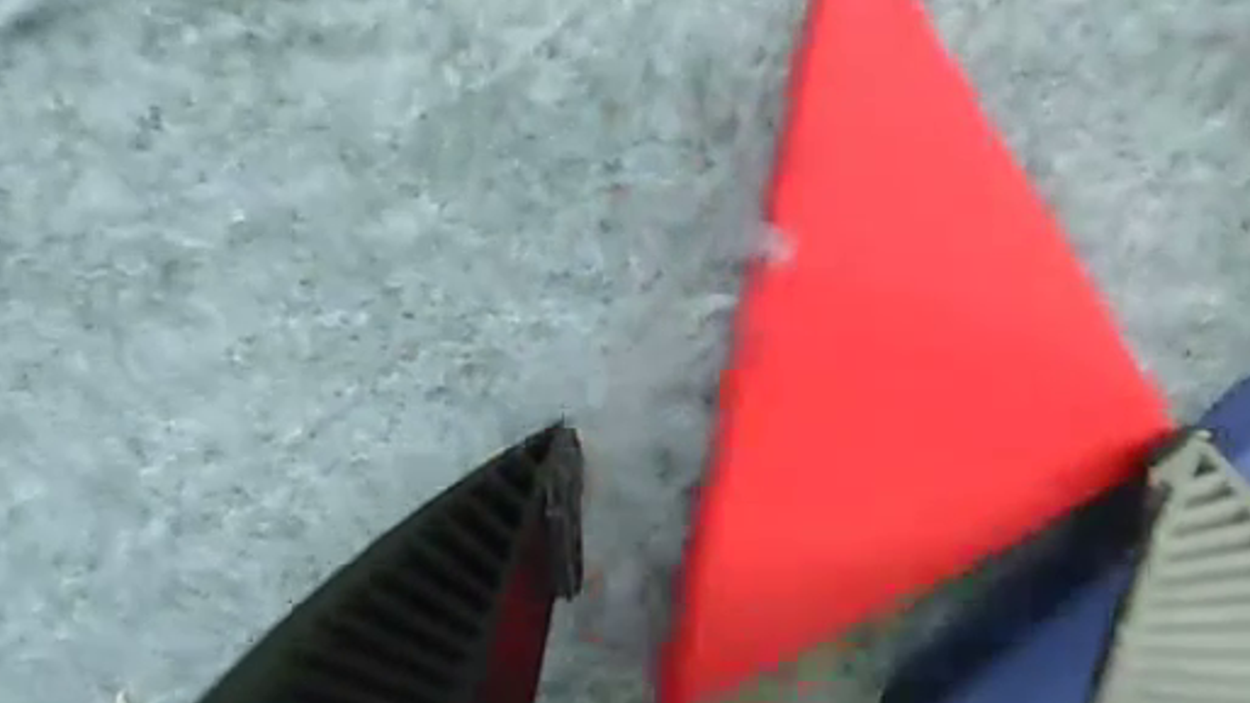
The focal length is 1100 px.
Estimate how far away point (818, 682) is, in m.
0.145
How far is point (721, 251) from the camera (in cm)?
11.4
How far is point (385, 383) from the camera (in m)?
0.121
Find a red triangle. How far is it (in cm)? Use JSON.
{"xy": [937, 387], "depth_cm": 11.5}
